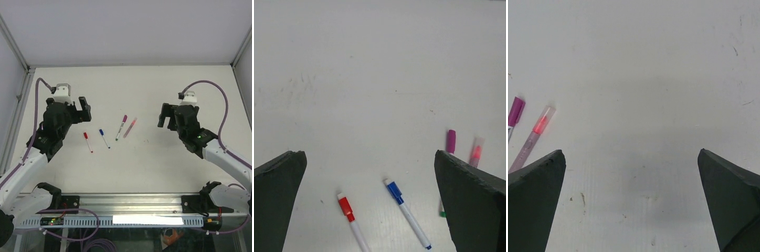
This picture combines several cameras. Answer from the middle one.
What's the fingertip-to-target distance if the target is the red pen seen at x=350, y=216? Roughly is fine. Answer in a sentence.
Right now, the red pen seen at x=350, y=216 is 19 cm from the gripper tips.

